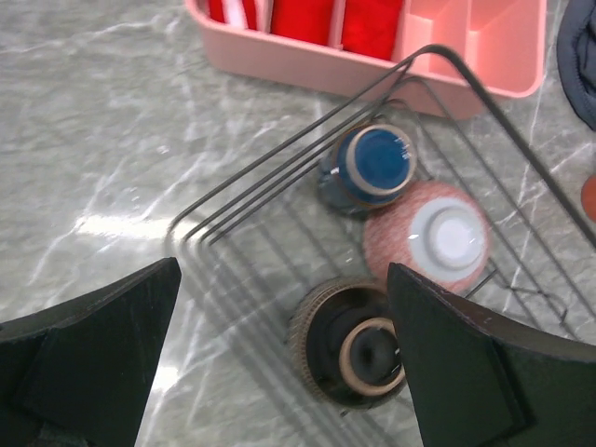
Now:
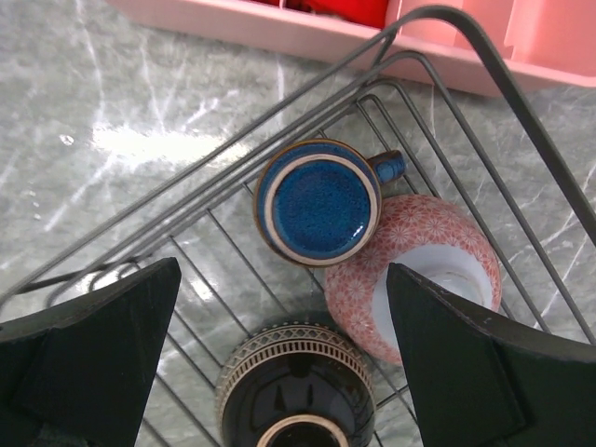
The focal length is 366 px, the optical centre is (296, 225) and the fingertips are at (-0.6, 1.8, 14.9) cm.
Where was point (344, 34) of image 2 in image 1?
[375, 67]
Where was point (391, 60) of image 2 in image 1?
[406, 81]
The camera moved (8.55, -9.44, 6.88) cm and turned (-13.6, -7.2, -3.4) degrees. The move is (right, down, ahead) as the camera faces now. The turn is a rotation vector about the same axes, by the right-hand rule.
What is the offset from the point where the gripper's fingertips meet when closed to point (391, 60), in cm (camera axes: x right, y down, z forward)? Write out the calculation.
In image 1: (406, 81)
Lens distortion: small
Corrected for the turn = (406, 81) rotated by (13.6, 7.2, 3.4) degrees = (491, -34)
Parallax in x = 491 - 391 = 100 px
Pixels from centre = 491 - 296 = 195 px
Depth = (focal length × move right - pixels from centre × move ahead) / parallax = (366 × 8.55 - 195 × 6.88) / 100 = (3129.3 - 1341.6) / 100 = 1787.7 / 100 = 17.9 cm
Right of the camera = (x - centre x) × depth / focal length = (391 - 296) × 17.9 / 366 = 4.6 cm
Down from the camera = (y - centre y) × depth / focal length = (60 - 225) × 17.9 / 366 = -8.1 cm
From the fingertips = (right, down, depth) - fingertips = (4.6, -8.1, 17.9) - (-0.6, 1.8, 14.9) = (5.2, -9.9, 3.0) cm
Between the fingers? no
